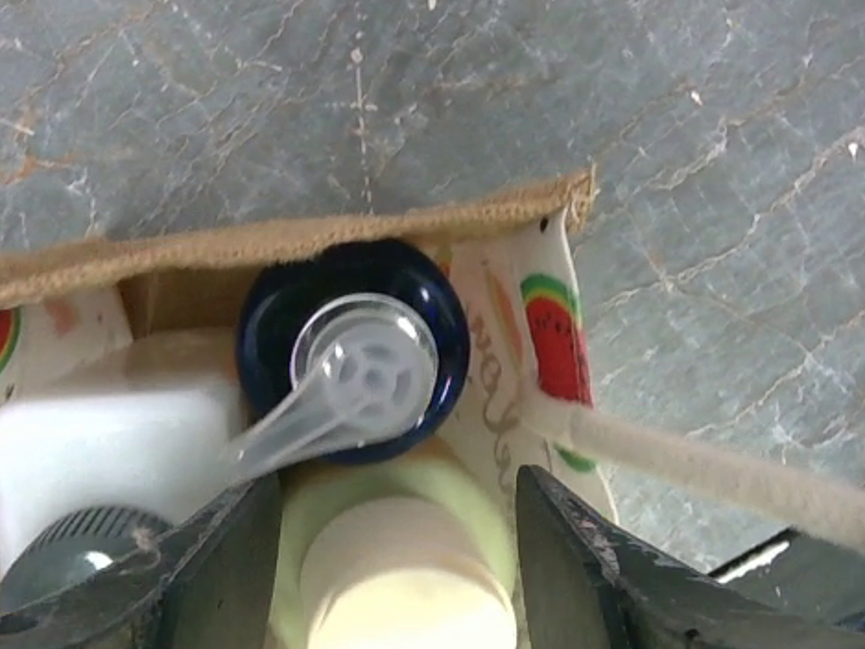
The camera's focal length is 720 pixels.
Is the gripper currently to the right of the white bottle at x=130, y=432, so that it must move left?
Yes.
